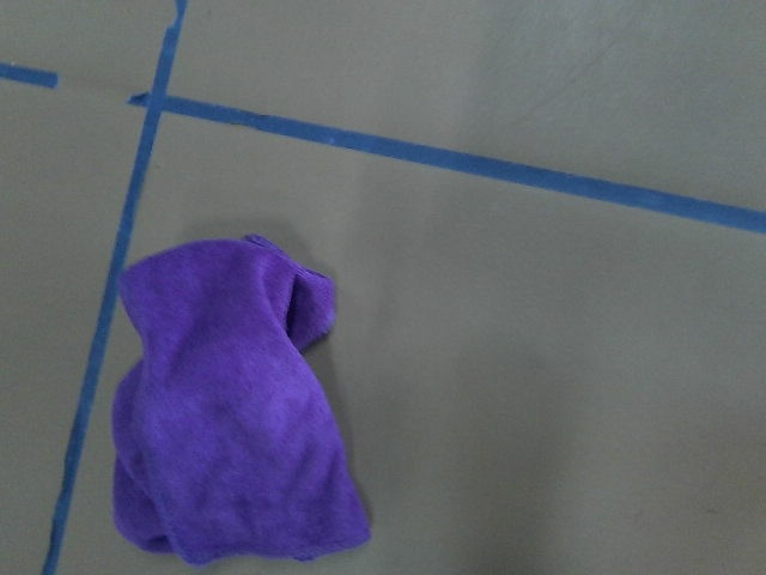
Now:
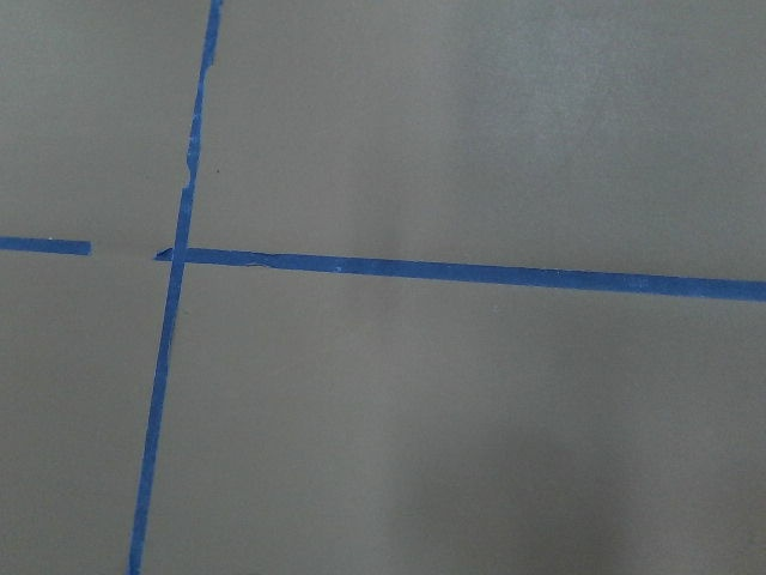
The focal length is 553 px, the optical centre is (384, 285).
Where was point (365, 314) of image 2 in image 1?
[354, 194]
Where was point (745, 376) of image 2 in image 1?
[740, 310]
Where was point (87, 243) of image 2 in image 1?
[54, 75]
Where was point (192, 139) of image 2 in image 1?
out of view
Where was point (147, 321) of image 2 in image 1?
[114, 171]
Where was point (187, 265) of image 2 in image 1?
[164, 113]
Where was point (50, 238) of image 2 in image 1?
[12, 64]
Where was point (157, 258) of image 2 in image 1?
[131, 101]
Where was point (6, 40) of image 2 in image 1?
out of view
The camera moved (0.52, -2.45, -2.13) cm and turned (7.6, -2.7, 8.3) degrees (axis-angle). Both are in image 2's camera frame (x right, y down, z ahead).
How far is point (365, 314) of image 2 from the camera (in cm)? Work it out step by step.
Same point in image 1: (354, 194)
Lens distortion: small
With the camera's turn undone = (354, 194) rotated by (-7.6, 2.7, -8.3) degrees = (373, 271)
Parallax in y = 271 - 314 = -43 px
Pixels from centre = 271 - 285 = -14 px
Depth = (focal length * move down - pixels from centre * move ahead) / parallax = (553 * (-2.45) - (-14) * (-2.13)) / (-43) = (-1354.85 - 29.82) / (-43) = -1384.67 / (-43) = 32.2 cm
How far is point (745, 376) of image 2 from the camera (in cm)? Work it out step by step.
Same point in image 1: (740, 310)
Lens distortion: small
With the camera's turn undone = (740, 310) rotated by (-7.6, 2.7, -8.3) degrees = (787, 330)
Parallax in y = 330 - 376 = -46 px
Pixels from centre = 330 - 285 = 45 px
Depth = (focal length * move down - pixels from centre * move ahead) / parallax = (553 * (-2.45) - 45 * (-2.13)) / (-46) = (-1354.85 - (-95.85)) / (-46) = -1259 / (-46) = 27.4 cm
